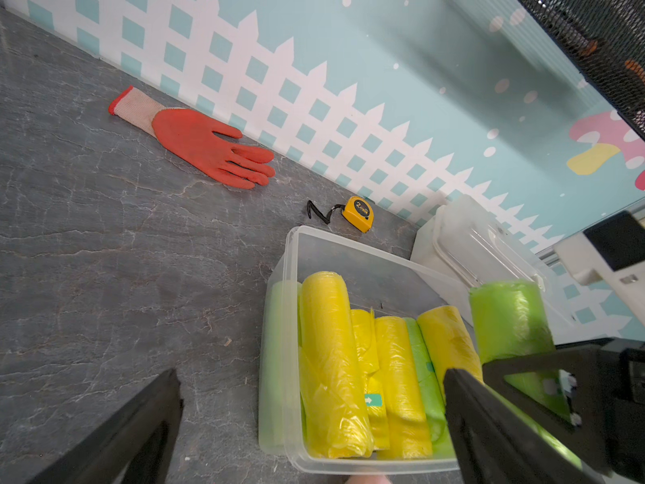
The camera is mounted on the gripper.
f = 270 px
Can you estimate how far pixel <248, 428> is from pixel <173, 410>? Report lengths in centimeters. Answer in JSON.
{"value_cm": 18.6}

Where along the depth axis is pixel <198, 342>, counting from the camera? Report lengths in centimeters. Answer in JSON.
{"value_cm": 25.9}

In three-dimensional space, how far apart are pixel <405, 169> and pixel <289, 426>? Report lengths in centimeters. Answer in JSON.
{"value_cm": 51.0}

